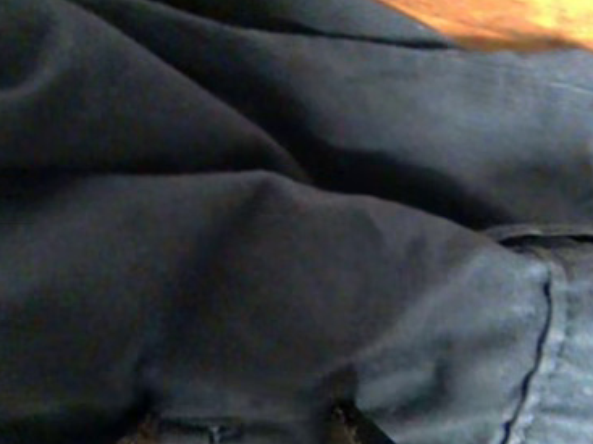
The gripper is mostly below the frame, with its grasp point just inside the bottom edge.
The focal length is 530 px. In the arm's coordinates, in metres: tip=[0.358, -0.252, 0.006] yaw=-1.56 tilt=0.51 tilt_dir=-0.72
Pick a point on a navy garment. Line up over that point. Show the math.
Navy garment: at (123, 181)
Spot straight below the gripper: (223, 417)
Offset right in the picture ~ -0.019 m
Offset up in the picture ~ 0.045 m
Picture right, in the arm's axes = (cos(yaw), sin(yaw)) = (cos(-1.56), sin(-1.56)) = (0.011, -1.000)
Picture up, in the arm's axes = (-sin(yaw), cos(yaw)) = (1.000, 0.011)
Move = offset right * picture right + offset up * picture up = -0.019 * (0.011, -1.000) + 0.045 * (1.000, 0.011) = (0.045, 0.019) m
Target = tip + move = (0.358, -0.252) + (0.045, 0.019) = (0.403, -0.233) m
Length of the move = sqrt(0.045**2 + 0.019**2) = 0.049 m
Lined up to begin with (within 0.02 m)? 0.049 >= 0.02, so no
